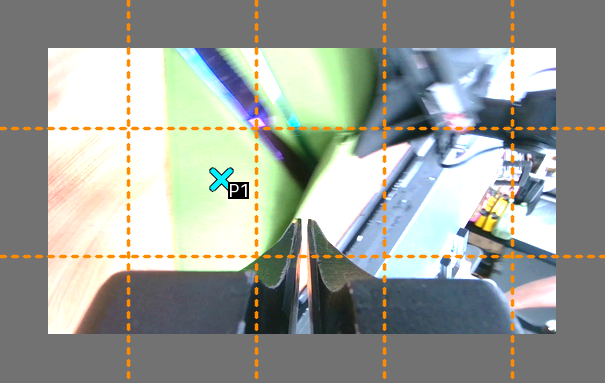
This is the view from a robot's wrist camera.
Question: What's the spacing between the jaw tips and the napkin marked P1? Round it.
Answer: 7 cm

